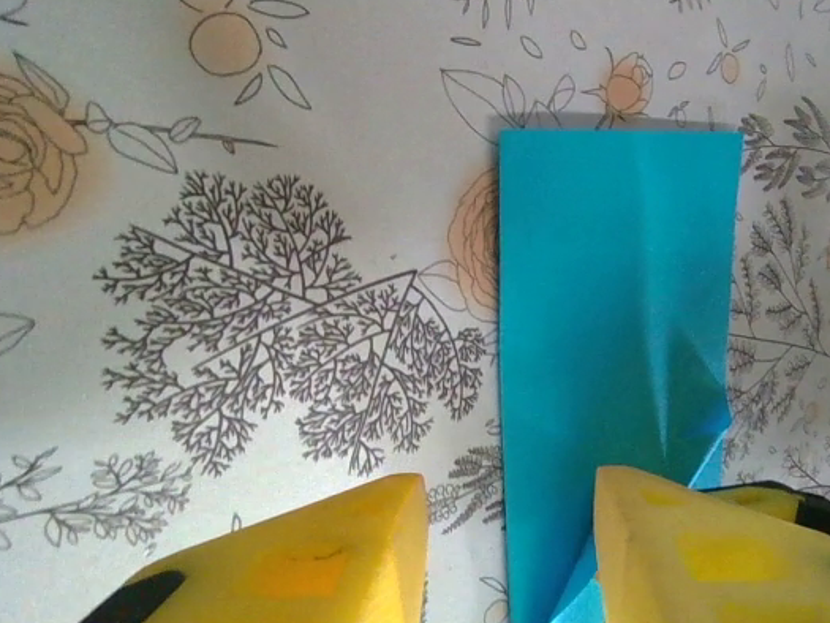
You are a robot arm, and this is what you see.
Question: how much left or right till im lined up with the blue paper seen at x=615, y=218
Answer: 3 cm right

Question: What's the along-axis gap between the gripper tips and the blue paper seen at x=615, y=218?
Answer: approx. 10 cm

